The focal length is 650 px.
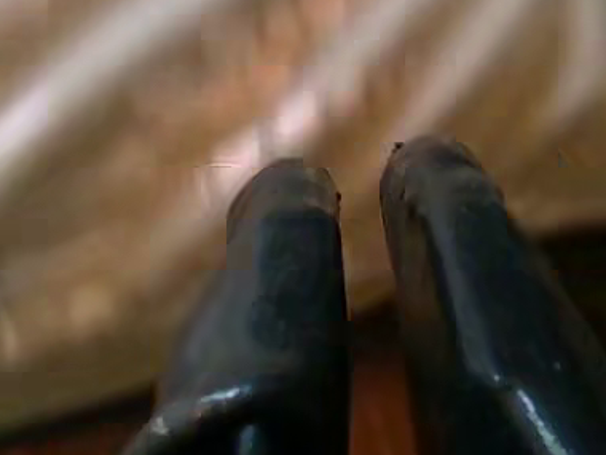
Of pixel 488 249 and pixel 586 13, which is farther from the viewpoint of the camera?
pixel 586 13

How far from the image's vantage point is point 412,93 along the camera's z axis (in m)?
0.162

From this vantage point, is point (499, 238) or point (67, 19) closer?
point (499, 238)

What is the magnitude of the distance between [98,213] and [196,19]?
0.053 meters

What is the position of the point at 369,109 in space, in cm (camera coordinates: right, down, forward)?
(1.7, -3.0, 16.2)

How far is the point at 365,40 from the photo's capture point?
16.0 cm

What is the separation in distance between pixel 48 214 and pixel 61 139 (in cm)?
1.9

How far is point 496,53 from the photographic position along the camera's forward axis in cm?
16.2

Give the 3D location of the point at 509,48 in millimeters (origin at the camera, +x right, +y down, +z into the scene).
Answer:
(53, -46, 162)

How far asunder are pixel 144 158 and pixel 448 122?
7.7cm

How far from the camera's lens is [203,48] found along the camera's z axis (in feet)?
0.514

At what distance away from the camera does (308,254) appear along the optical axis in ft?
0.217

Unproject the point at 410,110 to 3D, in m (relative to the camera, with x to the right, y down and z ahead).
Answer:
(0.028, -0.029, 0.163)

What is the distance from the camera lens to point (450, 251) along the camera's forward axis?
6.5 cm

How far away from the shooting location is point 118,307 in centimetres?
18.2

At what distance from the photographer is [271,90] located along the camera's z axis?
161 millimetres

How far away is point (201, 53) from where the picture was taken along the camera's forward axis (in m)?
0.157

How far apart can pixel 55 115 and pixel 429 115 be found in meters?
0.090

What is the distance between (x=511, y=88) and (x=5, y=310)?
5.71 inches

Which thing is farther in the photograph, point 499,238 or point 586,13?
point 586,13

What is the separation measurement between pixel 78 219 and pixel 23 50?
0.135 ft
